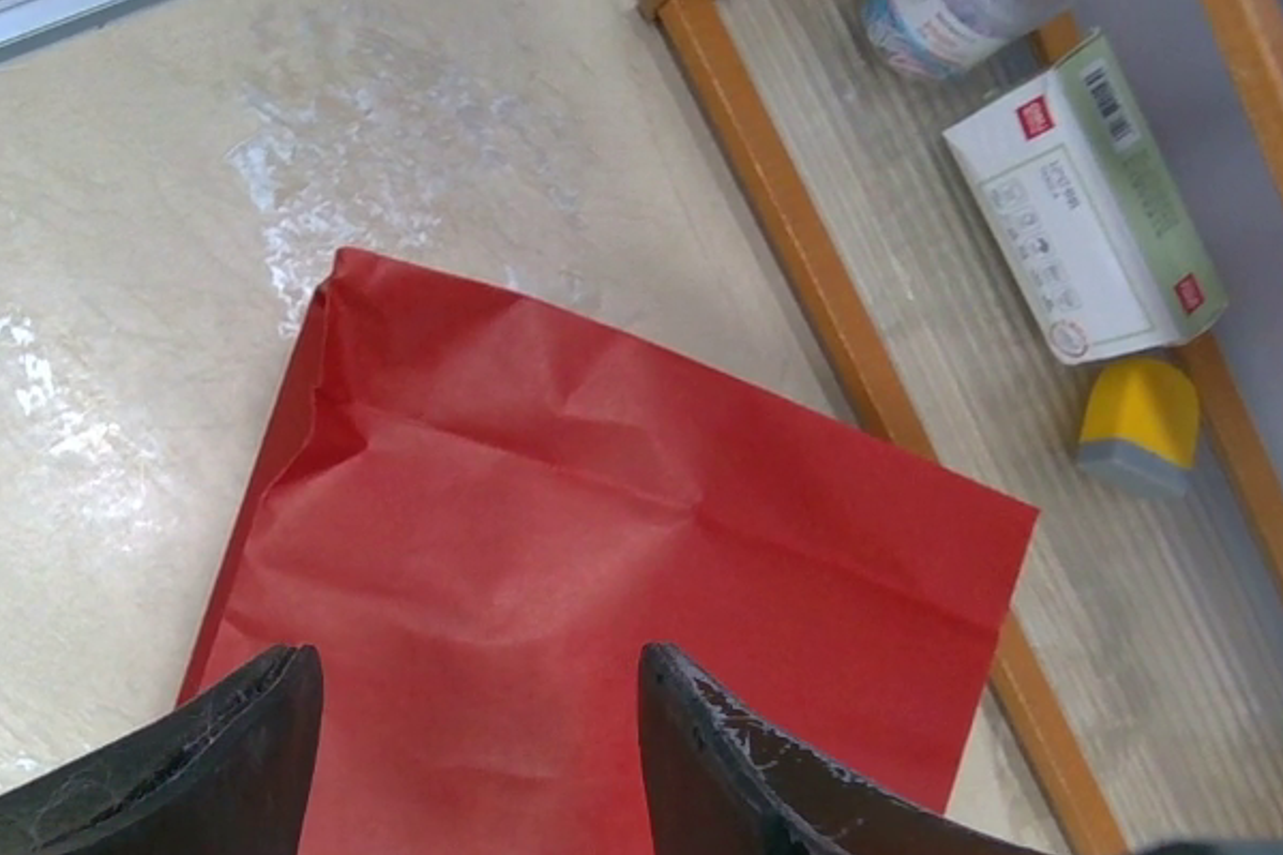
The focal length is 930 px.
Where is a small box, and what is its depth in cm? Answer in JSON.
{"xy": [1067, 174], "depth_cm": 33.7}
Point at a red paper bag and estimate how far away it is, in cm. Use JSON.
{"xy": [538, 500], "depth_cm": 24.7}
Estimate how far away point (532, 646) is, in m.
0.240
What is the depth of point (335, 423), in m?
0.241
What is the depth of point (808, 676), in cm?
26.9
